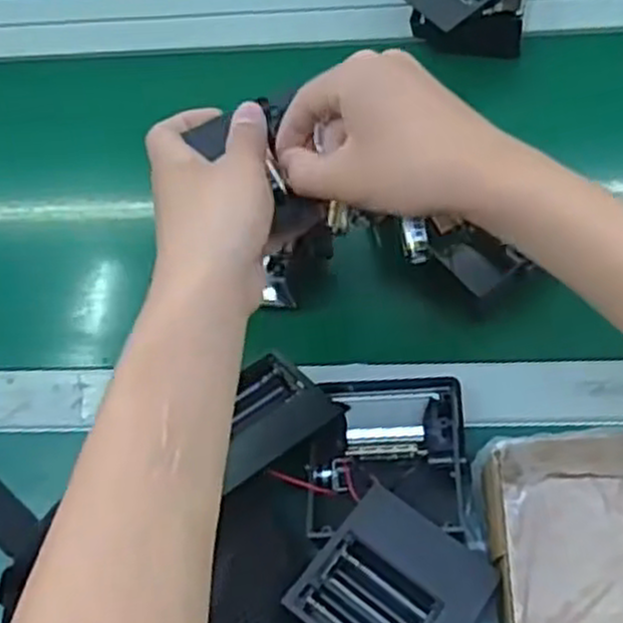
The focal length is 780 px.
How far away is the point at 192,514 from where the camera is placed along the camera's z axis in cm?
35.7

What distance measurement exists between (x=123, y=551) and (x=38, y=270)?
0.56 m

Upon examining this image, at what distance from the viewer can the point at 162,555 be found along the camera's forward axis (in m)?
0.34

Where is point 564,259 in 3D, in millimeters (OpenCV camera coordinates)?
(123, -25, 366)

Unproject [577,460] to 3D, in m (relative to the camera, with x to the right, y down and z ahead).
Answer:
(0.145, 0.081, 0.419)

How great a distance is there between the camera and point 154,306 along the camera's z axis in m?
0.37

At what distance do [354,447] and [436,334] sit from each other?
0.496 feet

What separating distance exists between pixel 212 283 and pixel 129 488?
0.321ft

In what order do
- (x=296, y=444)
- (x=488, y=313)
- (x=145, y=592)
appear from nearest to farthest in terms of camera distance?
(x=145, y=592), (x=296, y=444), (x=488, y=313)

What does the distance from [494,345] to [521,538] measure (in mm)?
170

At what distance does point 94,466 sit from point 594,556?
0.27m

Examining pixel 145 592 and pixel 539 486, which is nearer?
pixel 145 592

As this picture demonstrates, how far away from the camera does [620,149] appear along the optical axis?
2.383ft

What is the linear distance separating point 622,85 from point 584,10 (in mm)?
81

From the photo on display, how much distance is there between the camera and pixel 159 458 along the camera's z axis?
1.165ft

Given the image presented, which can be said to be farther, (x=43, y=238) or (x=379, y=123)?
(x=43, y=238)

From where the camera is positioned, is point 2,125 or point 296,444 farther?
point 2,125

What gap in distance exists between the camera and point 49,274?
2.800ft

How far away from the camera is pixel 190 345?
14.57 inches

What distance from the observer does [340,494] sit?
0.47 m

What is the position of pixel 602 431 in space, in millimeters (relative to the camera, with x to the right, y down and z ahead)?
(157, 65, 413)

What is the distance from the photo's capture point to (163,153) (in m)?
0.45

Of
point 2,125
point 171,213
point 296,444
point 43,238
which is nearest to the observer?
point 171,213
